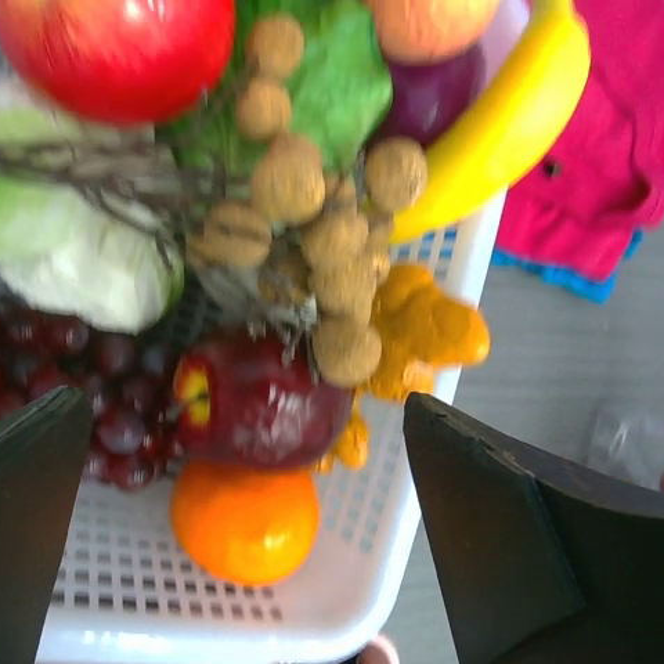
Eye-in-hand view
Question: how long the dark red apple at (257, 411) in real life
A rough figure will do.
Answer: 3 inches

Question: How wide is the dark red apple at (257, 411) from the gripper's point of view? A rough figure will do.
Answer: 2 inches

